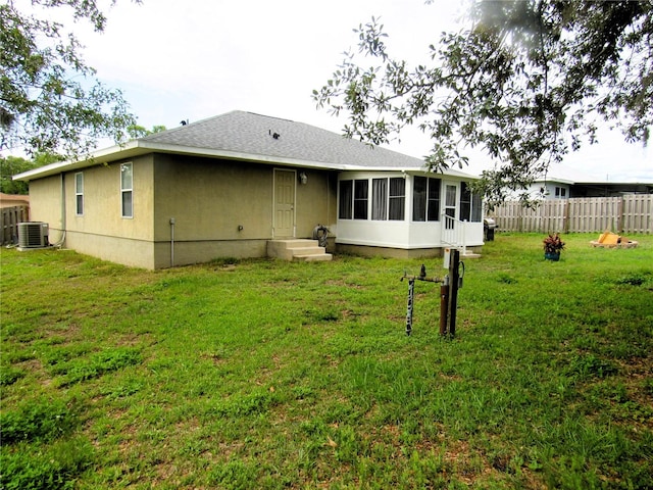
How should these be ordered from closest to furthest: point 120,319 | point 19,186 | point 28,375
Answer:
1. point 28,375
2. point 120,319
3. point 19,186

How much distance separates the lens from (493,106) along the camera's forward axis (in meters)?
3.96

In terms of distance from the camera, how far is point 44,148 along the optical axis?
6.02 metres

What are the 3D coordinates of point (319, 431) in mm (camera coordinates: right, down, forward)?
(-45, 1273, 2768)

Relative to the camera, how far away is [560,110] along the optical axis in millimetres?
4629

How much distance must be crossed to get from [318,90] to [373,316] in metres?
2.89

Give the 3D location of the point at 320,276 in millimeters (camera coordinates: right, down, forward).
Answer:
(-116, 645, 8391)

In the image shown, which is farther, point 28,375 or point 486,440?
point 28,375

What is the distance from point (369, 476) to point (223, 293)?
4802mm

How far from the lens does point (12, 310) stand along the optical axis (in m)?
6.02

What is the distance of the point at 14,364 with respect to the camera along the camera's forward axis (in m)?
4.16

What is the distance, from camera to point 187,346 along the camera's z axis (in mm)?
4391

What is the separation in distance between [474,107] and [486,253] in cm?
886

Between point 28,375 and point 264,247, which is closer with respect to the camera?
point 28,375

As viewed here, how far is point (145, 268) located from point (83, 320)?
3840mm

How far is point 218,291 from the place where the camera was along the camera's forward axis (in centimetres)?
682

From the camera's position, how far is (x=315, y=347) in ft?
14.0

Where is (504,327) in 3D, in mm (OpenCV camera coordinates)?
(2080, 959, 4730)

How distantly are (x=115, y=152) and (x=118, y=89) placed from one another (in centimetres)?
317

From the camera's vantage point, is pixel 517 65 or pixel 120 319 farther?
pixel 120 319

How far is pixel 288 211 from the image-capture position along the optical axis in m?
11.3

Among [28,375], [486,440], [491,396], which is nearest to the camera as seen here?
[486,440]

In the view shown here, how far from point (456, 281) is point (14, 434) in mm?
3975
